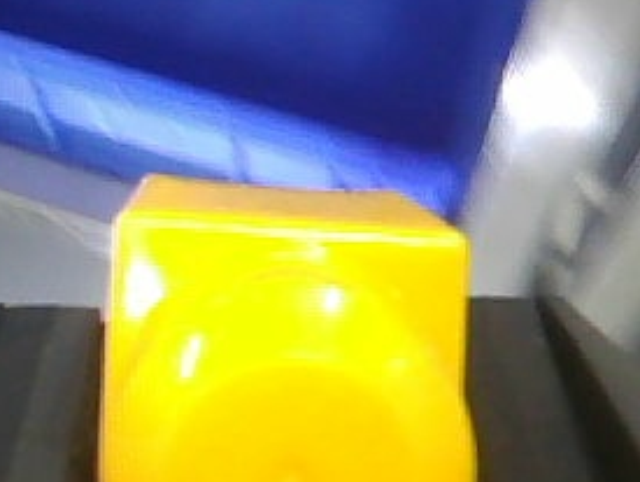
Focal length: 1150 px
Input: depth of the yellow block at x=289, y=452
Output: roughly 0.091 m
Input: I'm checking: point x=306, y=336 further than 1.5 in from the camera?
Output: yes
